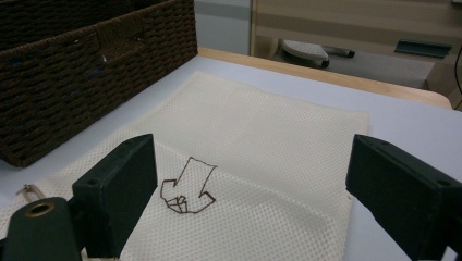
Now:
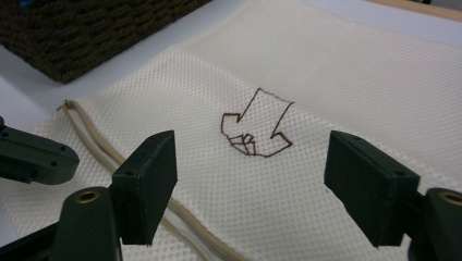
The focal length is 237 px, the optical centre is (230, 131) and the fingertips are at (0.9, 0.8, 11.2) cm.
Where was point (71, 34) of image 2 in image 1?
[32, 126]
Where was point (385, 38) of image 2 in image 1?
[289, 106]
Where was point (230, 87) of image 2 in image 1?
[168, 158]
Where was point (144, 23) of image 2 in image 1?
[98, 108]
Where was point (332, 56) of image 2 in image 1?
[250, 123]
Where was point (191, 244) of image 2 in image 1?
out of view
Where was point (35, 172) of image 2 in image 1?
out of view
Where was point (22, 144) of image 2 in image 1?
out of view
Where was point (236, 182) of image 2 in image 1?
[170, 237]
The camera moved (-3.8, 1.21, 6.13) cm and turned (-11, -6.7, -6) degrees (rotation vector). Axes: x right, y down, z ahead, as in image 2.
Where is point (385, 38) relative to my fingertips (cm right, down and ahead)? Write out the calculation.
Match in image 1: (289, 106)
Lens distortion: small
With the camera's turn undone = (289, 106) rotated by (11, 6.7, 6) degrees = (327, 65)
Disparity in x = 327 − 385 = -58 px
Pixels from centre = 327 − 230 = 97 px
Depth = (focal length × move right − pixels from centre × move ahead) / disparity = (237 × (-3.8) − 97 × 6.13) / (-58) = (-900.6 − 594.61) / (-58) = -1495.21 / (-58) = 25.8 cm
Right of the camera ≈ 17.0 cm
Down from the camera ≈ -10.3 cm
Offset = (right, down, depth) − fingertips = (17.0, -10.3, 25.8) − (0.9, 0.8, 11.2) = (16.1, -11.1, 14.6) cm
Between the fingers? no
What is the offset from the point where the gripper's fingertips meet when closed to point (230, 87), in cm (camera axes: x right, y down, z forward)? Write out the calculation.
Match in image 1: (168, 158)
Lens distortion: small
With the camera's turn undone = (168, 158) rotated by (11, 6.7, 6) degrees = (197, 107)
Disparity in x = 197 − 230 = -33 px
Pixels from centre = 197 − 230 = -33 px
Depth = (focal length × move right − pixels from centre × move ahead) / disparity = (237 × (-3.8) − (-33) × 6.13) / (-33) = (-900.6 − (-202.29)) / (-33) = -698.31 / (-33) = 21.2 cm
Right of the camera = (x − centre x) × depth / focal length = (230 − 230) × 21.2 / 237 = 0.0 cm
Down from the camera = (y − centre y) × depth / focal length = (87 − 131) × 21.2 / 237 = -3.9 cm
Offset = (right, down, depth) − fingertips = (0.0, -3.9, 21.2) − (0.9, 0.8, 11.2) = (-0.9, -4.7, 10.0) cm
Between the fingers? no
